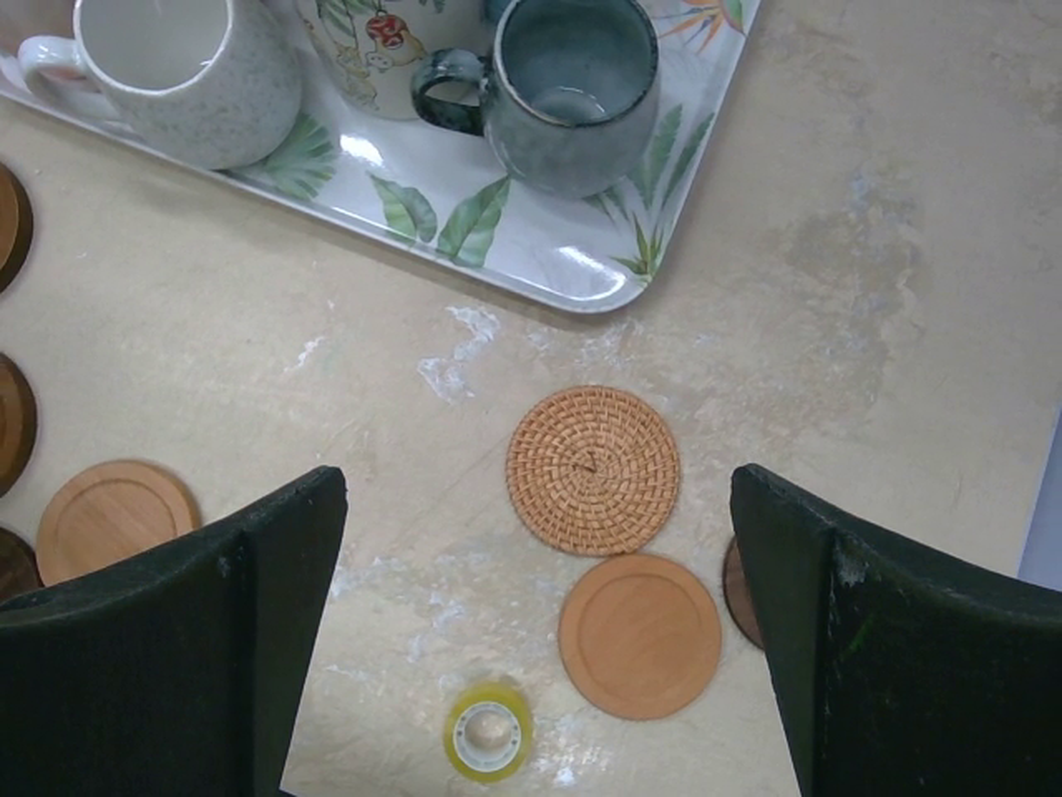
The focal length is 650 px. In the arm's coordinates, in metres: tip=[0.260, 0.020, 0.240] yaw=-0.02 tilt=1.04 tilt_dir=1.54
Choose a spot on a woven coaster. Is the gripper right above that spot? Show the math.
Woven coaster: at (591, 469)
Where the gripper would land: (536, 495)
Offset right in the image ≈ 0.032 m
Offset up in the image ≈ 0.015 m
Image right, in the arm's axes = (cos(yaw), sin(yaw)) = (cos(-0.02), sin(-0.02)) = (1.000, -0.020)
Image up, in the arm's axes = (-sin(yaw), cos(yaw)) = (0.020, 1.000)
Move = offset right · image right + offset up · image up = 0.032 · (1.000, -0.020) + 0.015 · (0.020, 1.000) = (0.032, 0.014) m
Target = tip + move = (0.260, 0.020) + (0.032, 0.014) = (0.292, 0.034) m
Length of the move = √(0.032² + 0.014²) = 0.035 m
Lined up (within 0.02 m)? 0.035 ≥ 0.02, so no
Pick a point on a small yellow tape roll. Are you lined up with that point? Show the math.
Small yellow tape roll: at (492, 704)
Where the gripper would land: (536, 495)
Offset right in the image ≈ -0.024 m
Offset up in the image ≈ -0.113 m
Image right, in the arm's axes = (cos(yaw), sin(yaw)) = (cos(-0.02), sin(-0.02)) = (1.000, -0.020)
Image up, in the arm's axes = (-sin(yaw), cos(yaw)) = (0.020, 1.000)
Move = offset right · image right + offset up · image up = -0.024 · (1.000, -0.020) + (-0.113) · (0.020, 1.000) = (-0.026, -0.113) m
Target = tip + move = (0.260, 0.020) + (-0.026, -0.113) = (0.234, -0.093) m
Length of the move = √((-0.026)² + (-0.113)²) = 0.116 m
Lined up (within 0.02 m)? 0.116 ≥ 0.02, so no
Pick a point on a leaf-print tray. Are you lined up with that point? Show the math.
Leaf-print tray: at (415, 186)
Where the gripper would land: (536, 495)
Offset right in the image ≈ -0.073 m
Offset up in the image ≈ 0.184 m
Image right, in the arm's axes = (cos(yaw), sin(yaw)) = (cos(-0.02), sin(-0.02)) = (1.000, -0.020)
Image up, in the arm's axes = (-sin(yaw), cos(yaw)) = (0.020, 1.000)
Move = offset right · image right + offset up · image up = -0.073 · (1.000, -0.020) + 0.184 · (0.020, 1.000) = (-0.069, 0.185) m
Target = tip + move = (0.260, 0.020) + (-0.069, 0.185) = (0.191, 0.205) m
Length of the move = √((-0.069)² + 0.185²) = 0.197 m
Lined up (within 0.02 m)? 0.197 ≥ 0.02, so no
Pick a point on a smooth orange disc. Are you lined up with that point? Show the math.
Smooth orange disc: at (639, 638)
Where the gripper would land: (536, 495)
Offset right in the image ≈ 0.058 m
Offset up in the image ≈ -0.080 m
Image right, in the arm's axes = (cos(yaw), sin(yaw)) = (cos(-0.02), sin(-0.02)) = (1.000, -0.020)
Image up, in the arm's axes = (-sin(yaw), cos(yaw)) = (0.020, 1.000)
Move = offset right · image right + offset up · image up = 0.058 · (1.000, -0.020) + (-0.080) · (0.020, 1.000) = (0.056, -0.081) m
Target = tip + move = (0.260, 0.020) + (0.056, -0.081) = (0.316, -0.061) m
Length of the move = √(0.056² + (-0.081)²) = 0.098 m
Lined up (within 0.02 m)? 0.098 ≥ 0.02, so no
